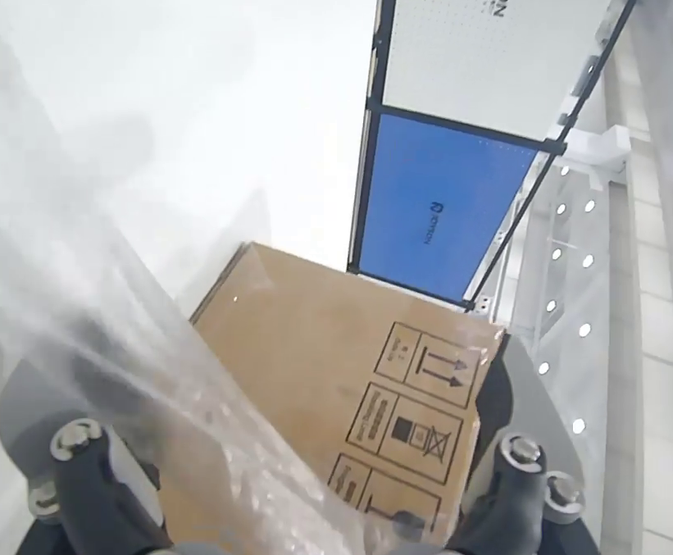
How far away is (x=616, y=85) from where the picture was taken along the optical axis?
5180mm

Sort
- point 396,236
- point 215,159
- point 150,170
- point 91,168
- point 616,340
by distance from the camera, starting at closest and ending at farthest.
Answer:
point 91,168
point 150,170
point 215,159
point 396,236
point 616,340

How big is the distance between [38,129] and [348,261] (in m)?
3.395

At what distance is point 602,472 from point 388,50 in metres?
4.987

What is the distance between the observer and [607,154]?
15.324 feet

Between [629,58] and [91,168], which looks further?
[629,58]

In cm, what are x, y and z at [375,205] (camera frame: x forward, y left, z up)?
(297.6, -28.7, 52.4)

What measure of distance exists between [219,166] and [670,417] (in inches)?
214.09

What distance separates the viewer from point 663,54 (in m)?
4.904

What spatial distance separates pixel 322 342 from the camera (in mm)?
206

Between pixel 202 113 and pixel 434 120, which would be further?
pixel 434 120

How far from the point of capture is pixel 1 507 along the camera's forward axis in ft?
0.405

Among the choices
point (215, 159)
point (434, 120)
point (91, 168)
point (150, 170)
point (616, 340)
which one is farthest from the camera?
point (616, 340)

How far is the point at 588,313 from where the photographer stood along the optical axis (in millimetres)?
5293

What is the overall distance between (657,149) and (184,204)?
20.662ft

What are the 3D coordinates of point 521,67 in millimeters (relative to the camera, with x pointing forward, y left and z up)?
(2046, -900, 1024)

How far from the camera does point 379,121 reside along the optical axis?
2528 mm

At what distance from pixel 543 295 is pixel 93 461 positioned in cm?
627.4

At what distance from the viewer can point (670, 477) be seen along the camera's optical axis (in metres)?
3.751

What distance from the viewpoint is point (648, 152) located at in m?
4.960

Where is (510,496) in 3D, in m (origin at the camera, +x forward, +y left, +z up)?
(0.072, -0.033, -0.042)

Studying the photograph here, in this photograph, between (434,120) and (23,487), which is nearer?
(23,487)

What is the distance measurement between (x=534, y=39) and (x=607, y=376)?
4.357 m
